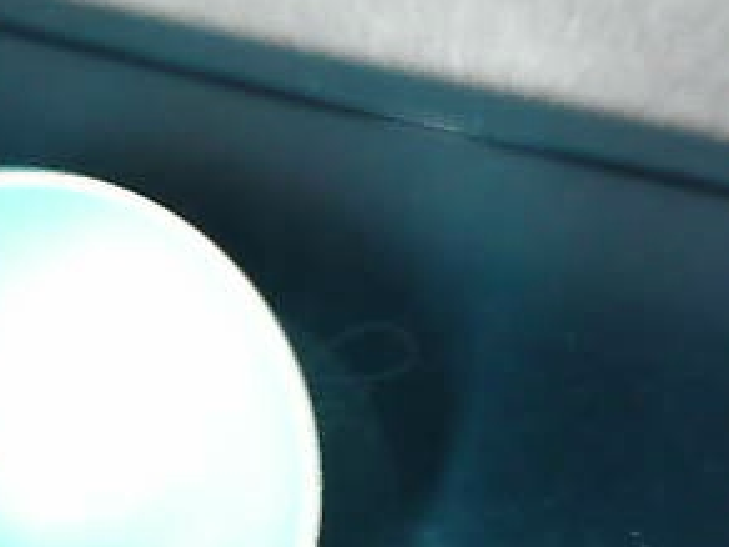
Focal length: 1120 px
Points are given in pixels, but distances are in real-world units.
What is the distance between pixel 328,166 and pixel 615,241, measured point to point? ~6.6 cm
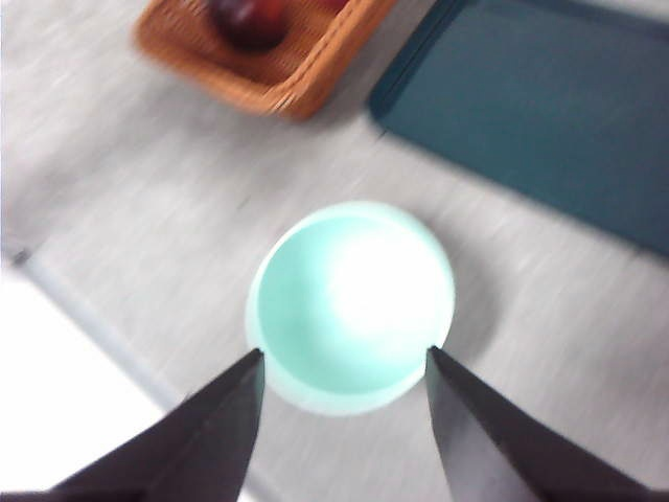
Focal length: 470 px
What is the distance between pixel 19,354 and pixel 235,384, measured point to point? ~39.7 cm
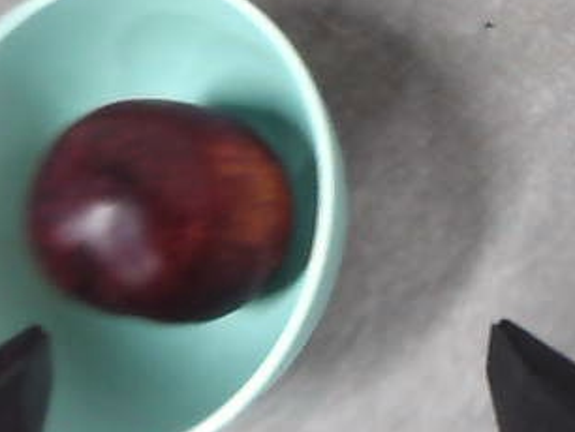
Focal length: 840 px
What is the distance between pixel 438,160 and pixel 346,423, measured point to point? ~7.4 cm
